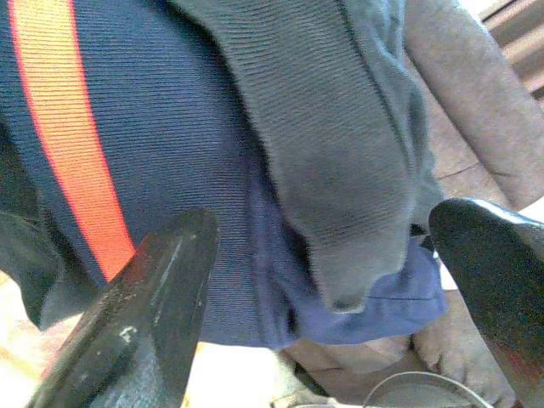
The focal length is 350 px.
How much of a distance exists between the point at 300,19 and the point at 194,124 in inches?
1.73

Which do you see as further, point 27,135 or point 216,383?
point 216,383

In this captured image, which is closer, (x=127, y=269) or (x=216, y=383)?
(x=127, y=269)

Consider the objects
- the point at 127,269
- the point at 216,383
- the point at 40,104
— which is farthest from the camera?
the point at 216,383

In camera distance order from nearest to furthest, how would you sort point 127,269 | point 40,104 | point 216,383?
point 127,269 < point 40,104 < point 216,383

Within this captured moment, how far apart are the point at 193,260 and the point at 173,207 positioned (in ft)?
0.143

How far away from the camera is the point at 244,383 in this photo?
35.34 inches

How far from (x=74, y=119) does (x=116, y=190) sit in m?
0.024

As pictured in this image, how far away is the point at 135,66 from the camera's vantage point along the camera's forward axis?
10.0 cm

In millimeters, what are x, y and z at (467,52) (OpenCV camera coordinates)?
(533, -410, 942)

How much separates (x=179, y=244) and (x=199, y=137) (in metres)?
0.045

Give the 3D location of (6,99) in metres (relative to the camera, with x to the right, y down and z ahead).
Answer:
(-0.074, -0.029, 0.095)

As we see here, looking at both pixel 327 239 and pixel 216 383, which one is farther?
pixel 216 383

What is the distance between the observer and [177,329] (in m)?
0.068

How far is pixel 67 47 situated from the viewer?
9.6cm

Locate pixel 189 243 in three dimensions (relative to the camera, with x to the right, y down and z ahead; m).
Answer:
(-0.018, 0.009, 0.075)

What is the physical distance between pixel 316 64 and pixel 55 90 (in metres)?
0.075

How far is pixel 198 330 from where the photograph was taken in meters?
0.083

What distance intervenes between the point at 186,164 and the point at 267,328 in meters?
0.077

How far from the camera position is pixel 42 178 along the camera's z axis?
105 mm

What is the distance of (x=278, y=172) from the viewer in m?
0.107

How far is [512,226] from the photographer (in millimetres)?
73

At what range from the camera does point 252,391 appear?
0.903m
